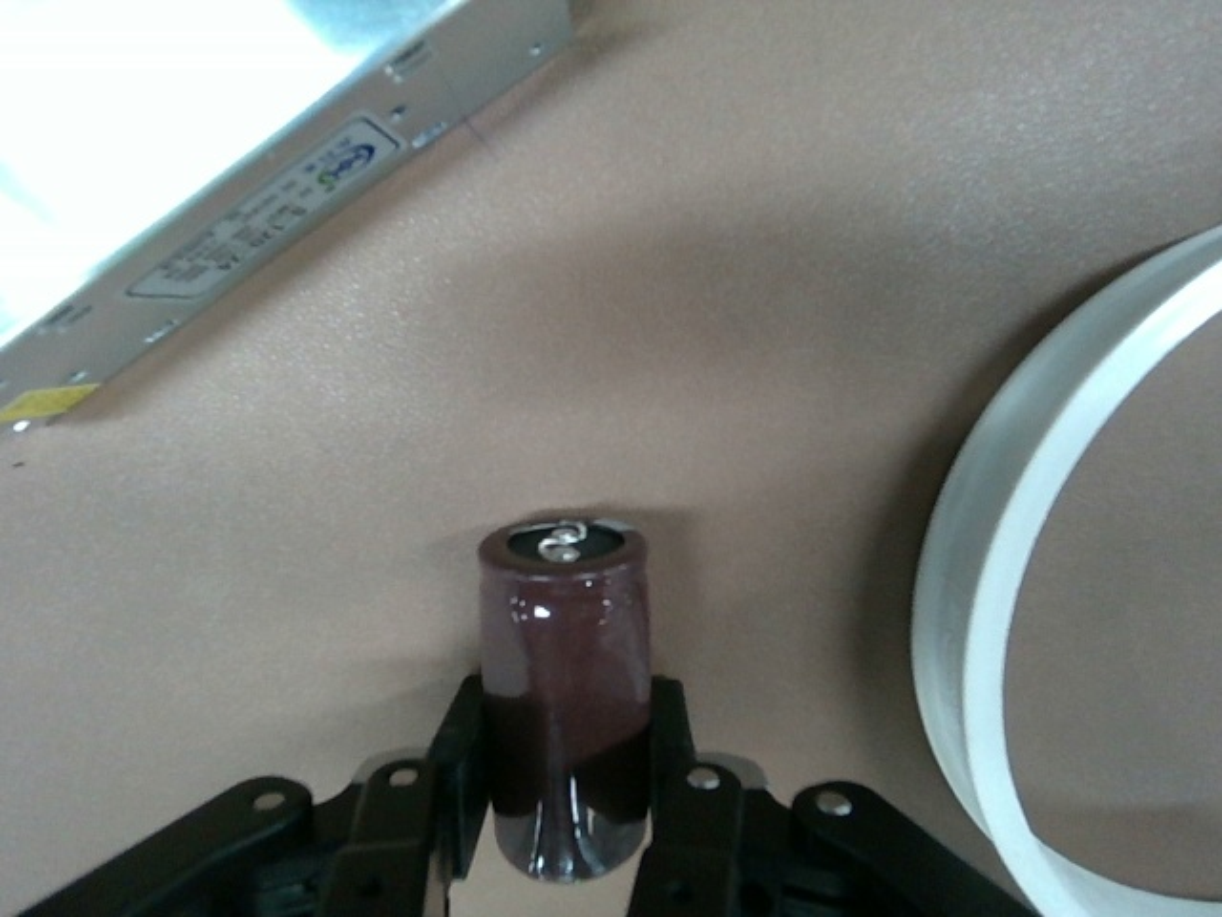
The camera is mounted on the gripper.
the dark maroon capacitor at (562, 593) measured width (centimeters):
2.9
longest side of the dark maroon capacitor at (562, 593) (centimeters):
6.5
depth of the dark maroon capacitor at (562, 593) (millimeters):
122
